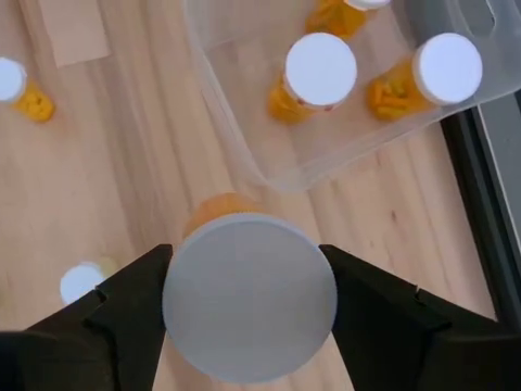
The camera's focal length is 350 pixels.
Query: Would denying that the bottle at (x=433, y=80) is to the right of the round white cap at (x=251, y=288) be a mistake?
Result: yes
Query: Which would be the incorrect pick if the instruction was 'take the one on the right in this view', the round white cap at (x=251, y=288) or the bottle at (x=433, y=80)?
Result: the round white cap
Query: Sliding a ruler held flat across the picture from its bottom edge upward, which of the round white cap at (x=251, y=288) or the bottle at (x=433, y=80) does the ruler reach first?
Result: the round white cap
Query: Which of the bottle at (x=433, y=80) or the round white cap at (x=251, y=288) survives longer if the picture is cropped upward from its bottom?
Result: the bottle
